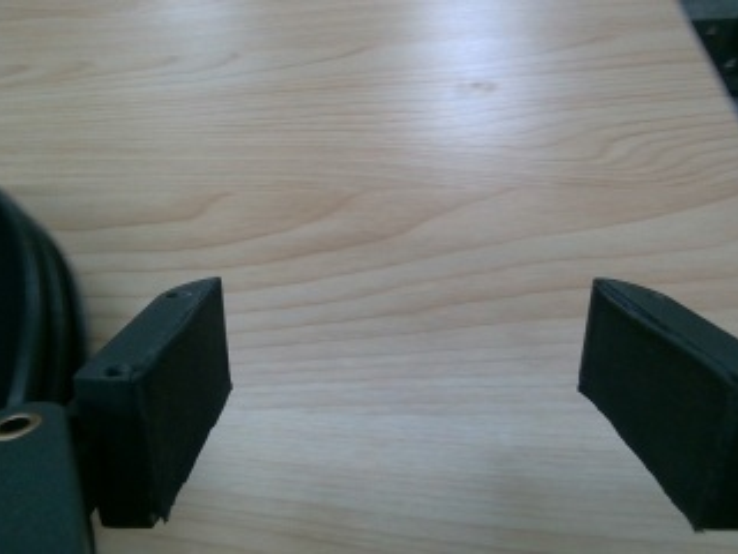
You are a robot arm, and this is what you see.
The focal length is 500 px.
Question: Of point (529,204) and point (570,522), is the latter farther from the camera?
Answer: No.

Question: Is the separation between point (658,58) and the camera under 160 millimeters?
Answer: No.

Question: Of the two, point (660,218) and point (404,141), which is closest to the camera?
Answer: It's point (660,218).

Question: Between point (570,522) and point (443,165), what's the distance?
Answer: About 128 millimeters, straight-line.

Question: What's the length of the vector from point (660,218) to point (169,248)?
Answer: I'd say 174 millimeters.

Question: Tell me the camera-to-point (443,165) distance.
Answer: About 194 millimeters from the camera.

